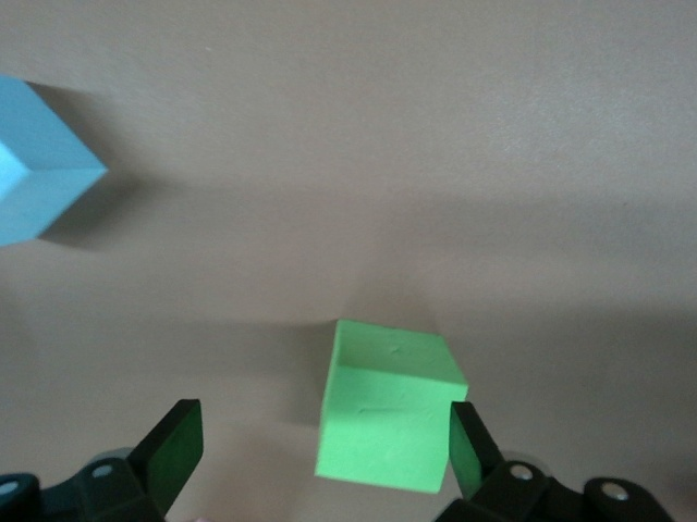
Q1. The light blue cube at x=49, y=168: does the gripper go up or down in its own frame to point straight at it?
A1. up

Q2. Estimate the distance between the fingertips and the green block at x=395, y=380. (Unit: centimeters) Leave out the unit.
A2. 4.0

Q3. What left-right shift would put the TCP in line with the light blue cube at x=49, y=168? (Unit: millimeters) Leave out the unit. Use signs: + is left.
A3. 121

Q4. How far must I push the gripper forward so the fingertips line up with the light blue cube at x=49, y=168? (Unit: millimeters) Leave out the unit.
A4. 27

